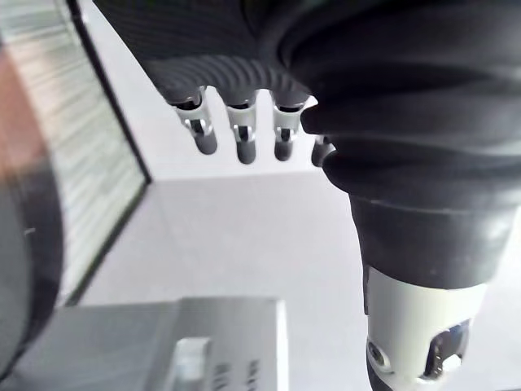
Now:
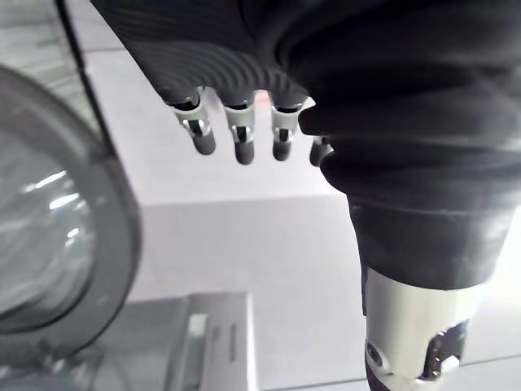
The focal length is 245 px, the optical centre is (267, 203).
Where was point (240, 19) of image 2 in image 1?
on the gripper
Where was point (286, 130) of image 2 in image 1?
on the gripper
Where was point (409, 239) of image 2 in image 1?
on the gripper
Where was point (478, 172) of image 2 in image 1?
on the gripper
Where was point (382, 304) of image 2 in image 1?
on the gripper
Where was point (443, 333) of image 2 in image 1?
on the gripper
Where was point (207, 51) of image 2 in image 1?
on the gripper
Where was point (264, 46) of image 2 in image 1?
on the gripper
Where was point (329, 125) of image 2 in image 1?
on the gripper
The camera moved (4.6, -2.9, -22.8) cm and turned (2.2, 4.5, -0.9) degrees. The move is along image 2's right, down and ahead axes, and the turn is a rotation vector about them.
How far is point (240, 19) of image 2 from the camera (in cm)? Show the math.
Match in image 1: it moves with the camera, so can't triangulate
Depth: about 6.4 cm
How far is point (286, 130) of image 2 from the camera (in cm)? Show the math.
Match in image 1: it moves with the camera, so can't triangulate
Depth: about 15.5 cm
